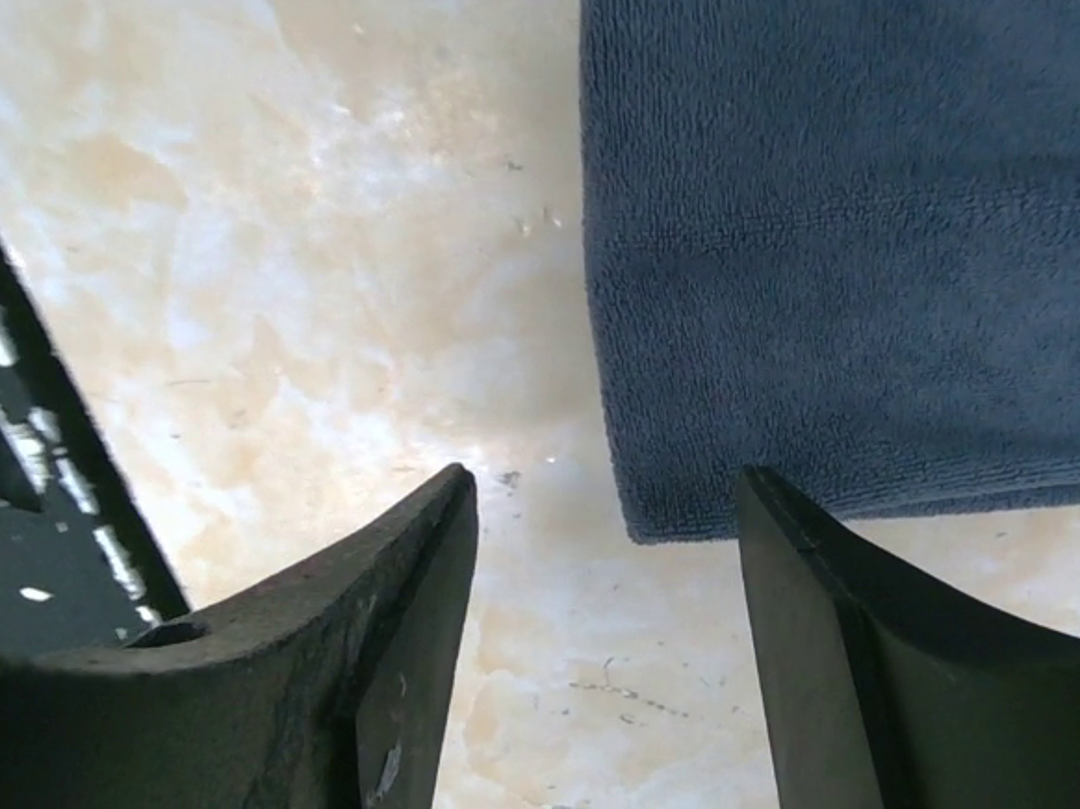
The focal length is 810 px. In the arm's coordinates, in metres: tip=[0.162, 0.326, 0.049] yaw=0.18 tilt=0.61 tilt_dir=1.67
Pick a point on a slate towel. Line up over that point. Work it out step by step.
Slate towel: pixel (999, 154)
Going straight down, the gripper lands at: (605, 430)
Offset right in the picture: about 0.078 m
Offset up in the picture: about 0.059 m
Picture right, in the arm's axes = (cos(yaw), sin(yaw)) = (cos(0.18), sin(0.18)) = (0.984, 0.179)
Picture up, in the arm's axes = (-sin(yaw), cos(yaw)) = (-0.179, 0.984)
Move = offset right * picture right + offset up * picture up = 0.078 * (0.984, 0.179) + 0.059 * (-0.179, 0.984) = (0.066, 0.072) m
Goal = tip + move = (0.162, 0.326) + (0.066, 0.072) = (0.228, 0.398) m
Distance to move = sqrt(0.066^2 + 0.072^2) = 0.098 m
Already lined up (within 0.02 m)? 0.098 >= 0.02, so no
